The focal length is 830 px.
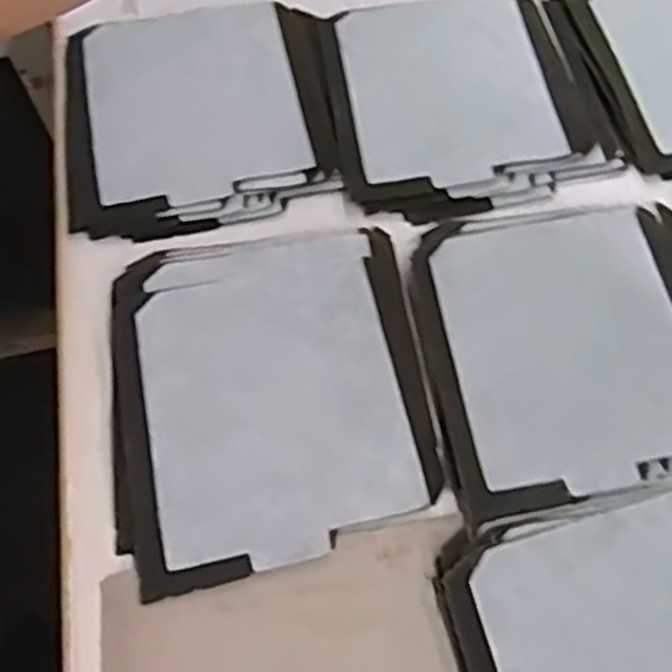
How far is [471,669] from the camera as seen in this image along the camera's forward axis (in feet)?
1.057

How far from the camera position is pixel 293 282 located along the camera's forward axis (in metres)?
0.396

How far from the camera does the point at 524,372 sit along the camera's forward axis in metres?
0.376

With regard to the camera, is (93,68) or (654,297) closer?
(654,297)

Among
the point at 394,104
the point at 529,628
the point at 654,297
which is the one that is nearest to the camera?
the point at 529,628

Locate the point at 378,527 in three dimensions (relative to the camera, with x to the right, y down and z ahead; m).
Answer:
(0.018, 0.079, 0.350)

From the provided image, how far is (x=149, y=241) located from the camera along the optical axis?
417 millimetres

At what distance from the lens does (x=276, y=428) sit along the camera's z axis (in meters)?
0.363

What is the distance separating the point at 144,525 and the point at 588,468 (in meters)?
0.186

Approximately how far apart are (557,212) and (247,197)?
0.518 ft

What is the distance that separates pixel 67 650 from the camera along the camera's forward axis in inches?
13.22

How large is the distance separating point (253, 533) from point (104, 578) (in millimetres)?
61

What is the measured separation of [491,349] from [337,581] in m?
0.123

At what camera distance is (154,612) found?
33.8cm

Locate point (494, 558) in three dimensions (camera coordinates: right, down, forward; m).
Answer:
(0.064, 0.089, 0.336)

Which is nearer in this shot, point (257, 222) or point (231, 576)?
point (231, 576)

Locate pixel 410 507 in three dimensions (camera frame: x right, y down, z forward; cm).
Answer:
(3.1, 7.0, 34.4)

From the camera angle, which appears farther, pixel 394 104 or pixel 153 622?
pixel 394 104

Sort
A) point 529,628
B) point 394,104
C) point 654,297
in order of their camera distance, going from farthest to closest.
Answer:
point 394,104 → point 654,297 → point 529,628

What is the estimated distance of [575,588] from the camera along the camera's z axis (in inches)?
12.96

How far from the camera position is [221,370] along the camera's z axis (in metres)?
0.375

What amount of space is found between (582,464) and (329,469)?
10.7 cm

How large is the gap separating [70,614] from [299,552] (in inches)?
3.60
